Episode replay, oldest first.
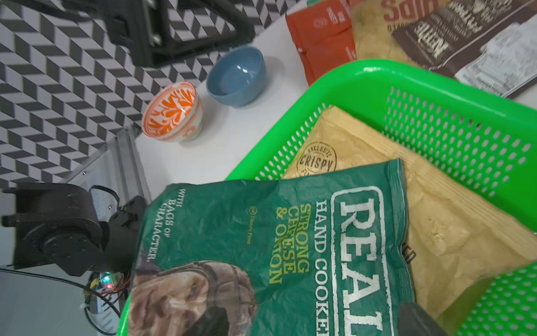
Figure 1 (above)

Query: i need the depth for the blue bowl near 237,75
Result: 47.8 cm
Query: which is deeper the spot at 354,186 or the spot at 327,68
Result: the spot at 327,68
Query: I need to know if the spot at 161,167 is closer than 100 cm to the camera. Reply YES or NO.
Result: YES
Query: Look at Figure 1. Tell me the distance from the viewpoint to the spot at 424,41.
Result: 30.2 cm
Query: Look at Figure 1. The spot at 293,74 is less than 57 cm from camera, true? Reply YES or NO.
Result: YES
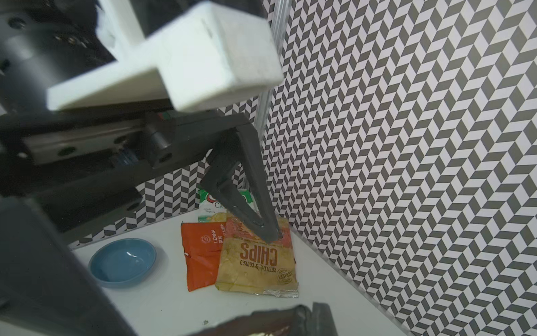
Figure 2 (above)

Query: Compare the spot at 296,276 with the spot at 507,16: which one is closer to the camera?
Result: the spot at 507,16
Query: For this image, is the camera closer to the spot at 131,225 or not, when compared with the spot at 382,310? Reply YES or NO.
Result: NO
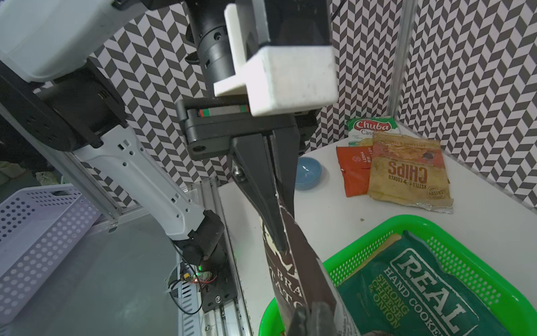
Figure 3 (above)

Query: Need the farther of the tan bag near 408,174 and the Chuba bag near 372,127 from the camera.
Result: the Chuba bag
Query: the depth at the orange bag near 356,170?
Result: 64.0 cm
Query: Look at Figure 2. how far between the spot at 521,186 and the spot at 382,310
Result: 43.0 cm
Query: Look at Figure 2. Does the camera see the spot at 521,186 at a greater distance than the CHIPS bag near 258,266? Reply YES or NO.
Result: NO
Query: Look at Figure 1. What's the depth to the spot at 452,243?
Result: 15.3 cm
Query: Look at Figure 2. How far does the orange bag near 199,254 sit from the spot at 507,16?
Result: 78.3 cm
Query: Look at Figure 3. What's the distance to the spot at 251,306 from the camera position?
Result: 45.5 cm
